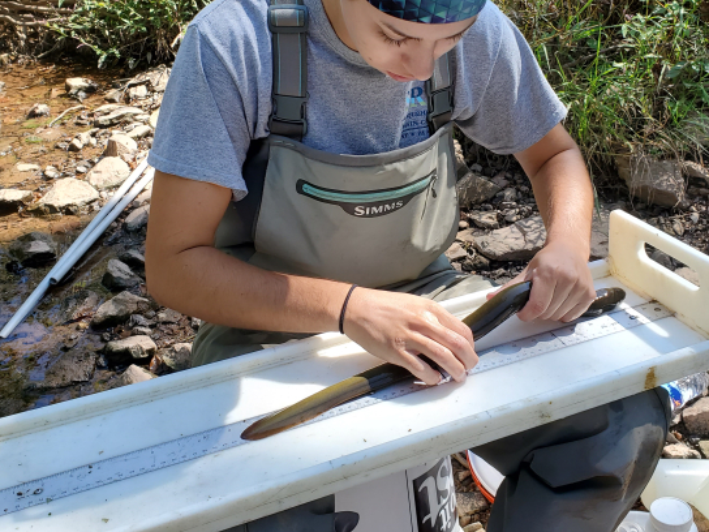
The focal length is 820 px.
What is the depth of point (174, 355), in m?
2.97
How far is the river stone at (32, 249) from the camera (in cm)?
358.2
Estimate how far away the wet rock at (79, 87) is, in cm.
544.1
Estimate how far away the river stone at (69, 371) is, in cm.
291.8
